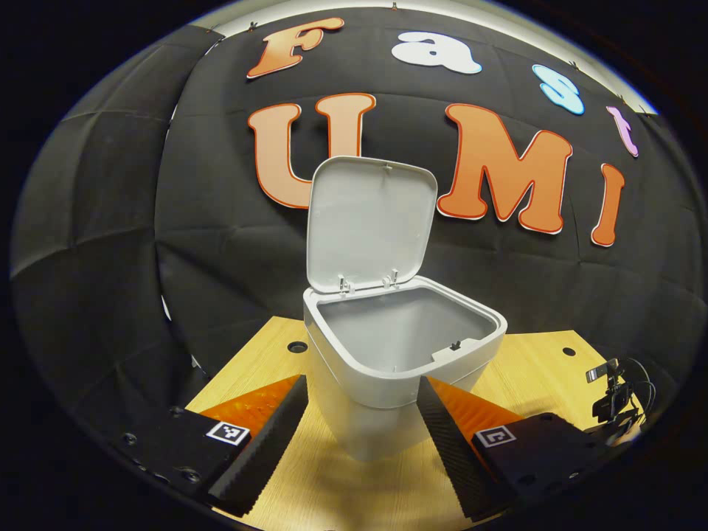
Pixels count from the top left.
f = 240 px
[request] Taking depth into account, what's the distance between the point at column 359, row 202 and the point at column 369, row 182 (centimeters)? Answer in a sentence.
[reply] The real-world distance between the point at column 359, row 202 and the point at column 369, row 182 is approximately 3.5 cm.
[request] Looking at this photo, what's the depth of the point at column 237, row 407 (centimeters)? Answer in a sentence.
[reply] From where the picture was taken, the point at column 237, row 407 is about 8.9 cm away.
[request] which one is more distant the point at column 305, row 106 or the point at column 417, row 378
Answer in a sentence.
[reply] Ranking the point at column 305, row 106 and the point at column 417, row 378 by depth, the farther comes out as the point at column 305, row 106.
